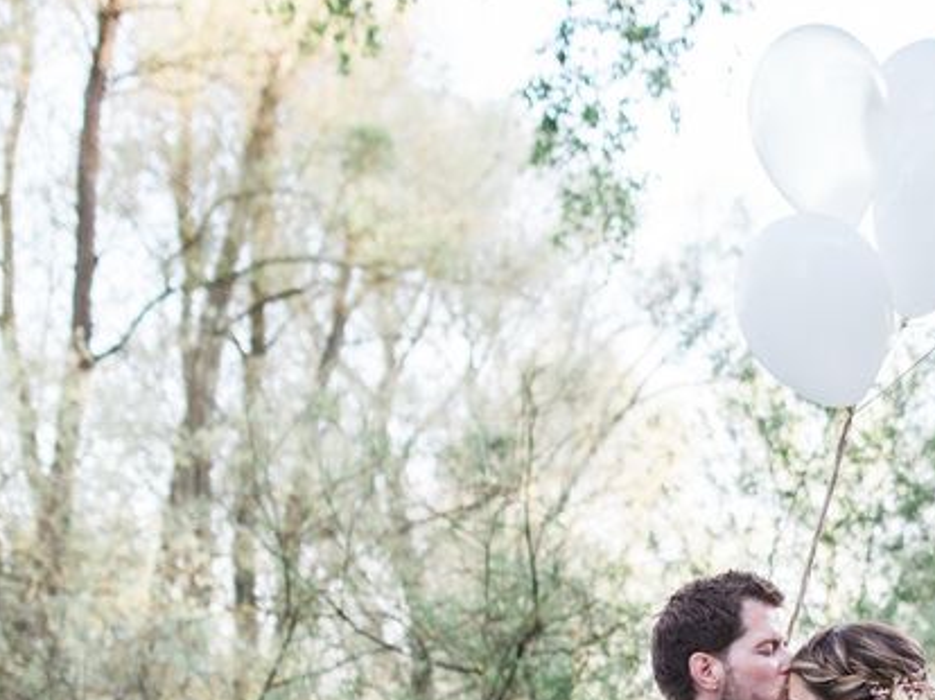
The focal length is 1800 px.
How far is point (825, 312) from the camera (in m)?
2.85
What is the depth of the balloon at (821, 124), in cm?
309.0
